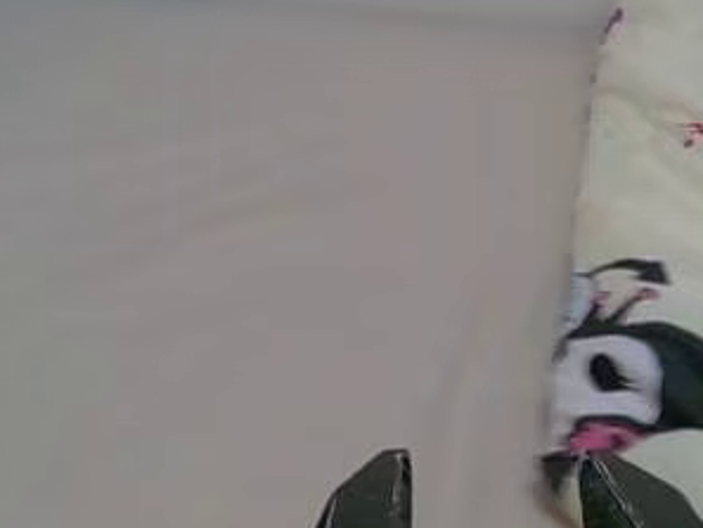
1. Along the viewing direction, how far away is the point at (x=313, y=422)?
514 millimetres
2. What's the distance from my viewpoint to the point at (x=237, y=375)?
545 millimetres
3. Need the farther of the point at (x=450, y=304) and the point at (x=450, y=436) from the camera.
The point at (x=450, y=304)
